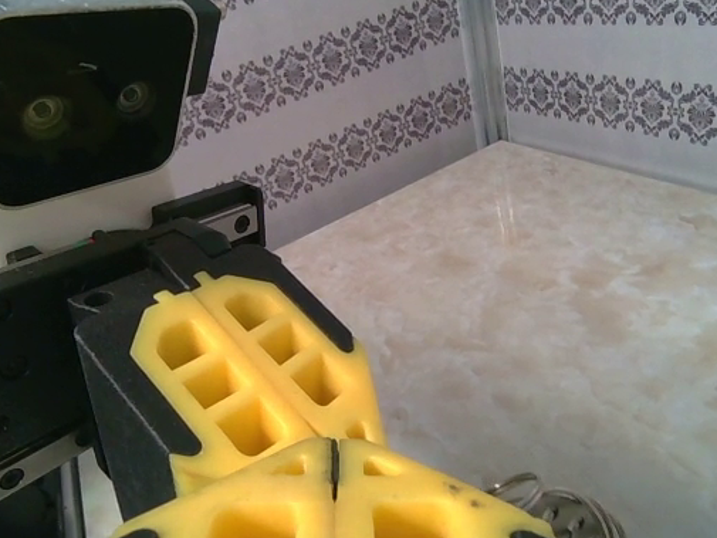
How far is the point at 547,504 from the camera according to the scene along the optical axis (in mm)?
369

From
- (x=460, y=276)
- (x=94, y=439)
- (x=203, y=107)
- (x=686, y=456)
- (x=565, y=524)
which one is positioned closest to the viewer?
(x=94, y=439)

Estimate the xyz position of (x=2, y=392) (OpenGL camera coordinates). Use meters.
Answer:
(-0.081, -0.028, -0.124)

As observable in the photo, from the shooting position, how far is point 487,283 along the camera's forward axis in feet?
1.94

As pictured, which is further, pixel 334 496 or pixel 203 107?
pixel 203 107

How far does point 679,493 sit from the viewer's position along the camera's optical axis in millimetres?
360

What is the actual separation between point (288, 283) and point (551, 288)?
1.540 feet

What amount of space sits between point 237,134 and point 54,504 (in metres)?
0.48

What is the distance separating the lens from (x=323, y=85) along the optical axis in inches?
30.54

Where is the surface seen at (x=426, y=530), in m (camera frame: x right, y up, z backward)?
(0.009, -0.034, -0.073)

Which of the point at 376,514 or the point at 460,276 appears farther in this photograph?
the point at 460,276

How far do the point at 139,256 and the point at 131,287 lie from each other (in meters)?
0.01

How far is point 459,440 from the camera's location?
0.43m

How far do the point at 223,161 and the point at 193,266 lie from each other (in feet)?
2.11

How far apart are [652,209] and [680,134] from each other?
0.11 m

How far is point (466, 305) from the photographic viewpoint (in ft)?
1.87

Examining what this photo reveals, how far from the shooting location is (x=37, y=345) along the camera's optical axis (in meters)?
0.12

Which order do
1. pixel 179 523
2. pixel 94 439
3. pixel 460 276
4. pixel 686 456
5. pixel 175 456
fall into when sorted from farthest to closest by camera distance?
1. pixel 460 276
2. pixel 686 456
3. pixel 94 439
4. pixel 175 456
5. pixel 179 523

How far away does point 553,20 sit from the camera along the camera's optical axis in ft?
2.46

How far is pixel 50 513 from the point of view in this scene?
44.8cm

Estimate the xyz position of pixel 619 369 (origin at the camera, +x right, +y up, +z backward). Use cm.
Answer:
(20.8, -8.0, -45.3)

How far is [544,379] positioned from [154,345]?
1.338 ft

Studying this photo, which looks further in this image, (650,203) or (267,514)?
(650,203)
